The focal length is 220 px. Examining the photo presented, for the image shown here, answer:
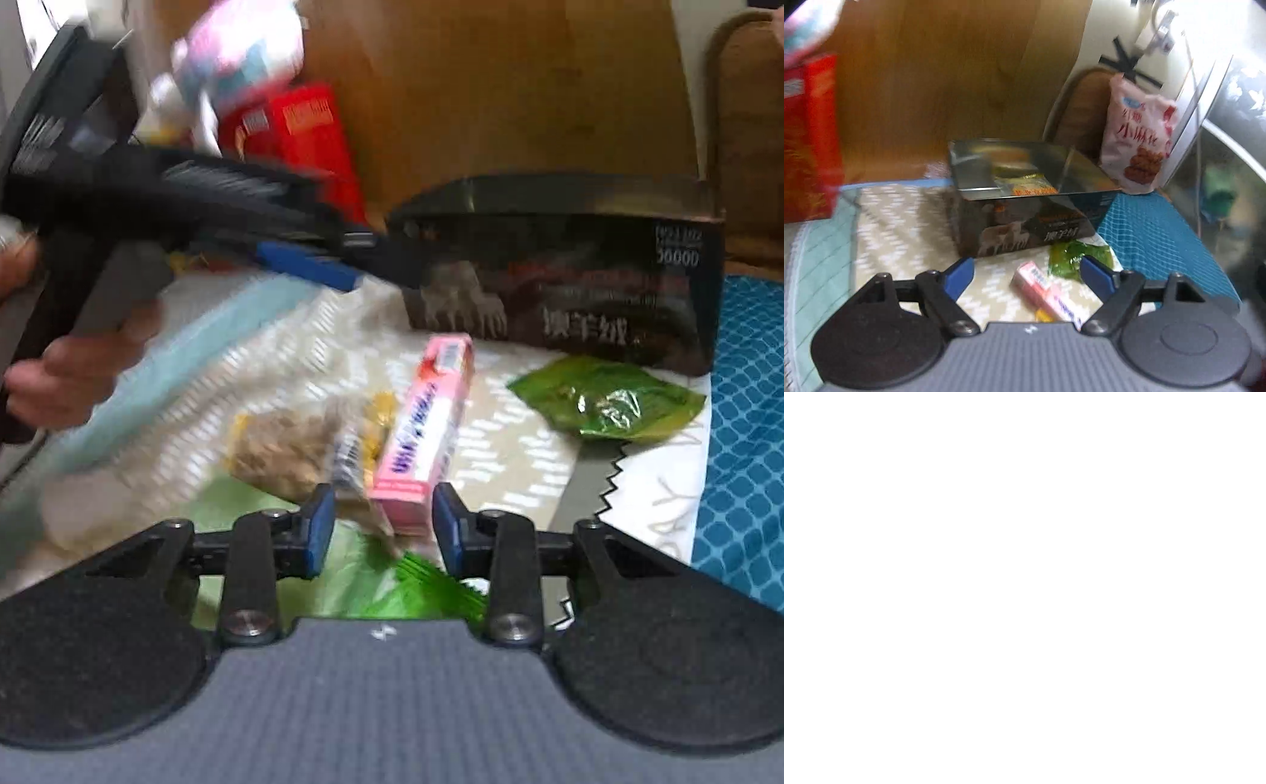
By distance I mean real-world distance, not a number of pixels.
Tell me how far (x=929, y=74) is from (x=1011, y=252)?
0.850 feet

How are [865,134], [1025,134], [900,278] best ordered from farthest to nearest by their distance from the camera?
1. [1025,134]
2. [865,134]
3. [900,278]

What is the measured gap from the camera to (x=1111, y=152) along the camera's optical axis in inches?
15.89

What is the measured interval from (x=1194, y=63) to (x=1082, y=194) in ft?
1.911

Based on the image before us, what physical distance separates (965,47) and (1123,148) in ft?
1.058

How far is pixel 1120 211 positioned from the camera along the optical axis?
1.228ft

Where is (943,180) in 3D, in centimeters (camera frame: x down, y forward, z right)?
(-3.8, 32.1, -13.2)

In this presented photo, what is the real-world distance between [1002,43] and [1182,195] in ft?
2.134

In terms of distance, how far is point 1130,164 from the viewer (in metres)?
0.408

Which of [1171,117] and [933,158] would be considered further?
[1171,117]

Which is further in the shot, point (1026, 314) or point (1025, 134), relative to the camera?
point (1025, 134)

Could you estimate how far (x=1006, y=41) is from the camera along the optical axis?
0.247 meters

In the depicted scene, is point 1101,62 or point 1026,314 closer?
point 1026,314

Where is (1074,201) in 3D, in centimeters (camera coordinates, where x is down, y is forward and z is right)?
(-0.4, 24.5, 4.9)

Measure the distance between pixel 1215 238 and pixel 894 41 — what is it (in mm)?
839

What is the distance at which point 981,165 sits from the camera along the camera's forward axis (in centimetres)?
24.5

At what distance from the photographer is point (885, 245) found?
0.677 ft

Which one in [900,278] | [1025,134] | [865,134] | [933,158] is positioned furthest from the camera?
[1025,134]

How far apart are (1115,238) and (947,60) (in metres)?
0.355

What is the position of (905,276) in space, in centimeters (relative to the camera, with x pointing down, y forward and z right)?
(7.0, 18.9, -12.4)

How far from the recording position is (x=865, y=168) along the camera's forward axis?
281 mm

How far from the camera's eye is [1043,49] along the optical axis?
10.72 inches

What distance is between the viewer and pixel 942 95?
0.906ft
